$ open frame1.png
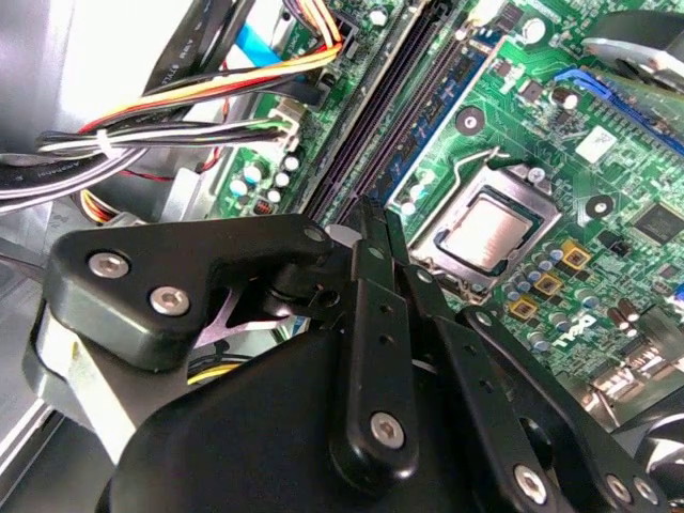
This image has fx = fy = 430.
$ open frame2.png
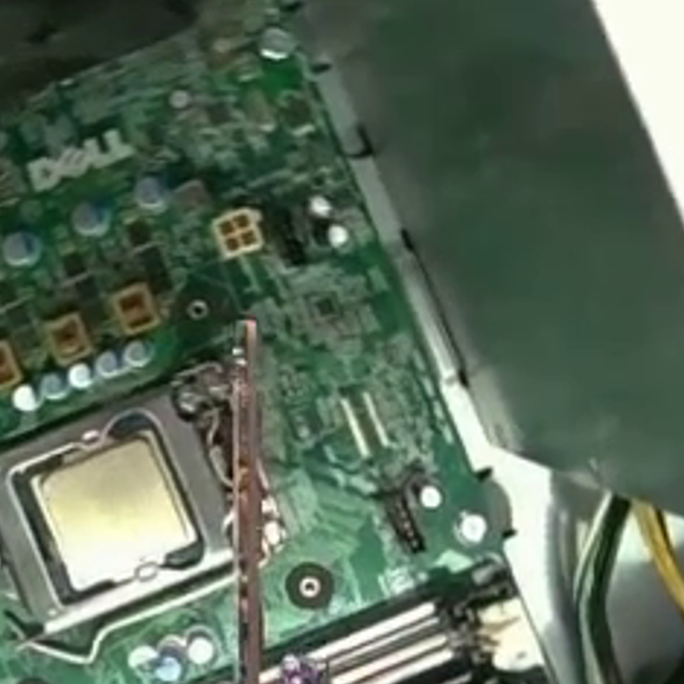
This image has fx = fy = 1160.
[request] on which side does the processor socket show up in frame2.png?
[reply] left
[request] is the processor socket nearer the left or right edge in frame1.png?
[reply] right
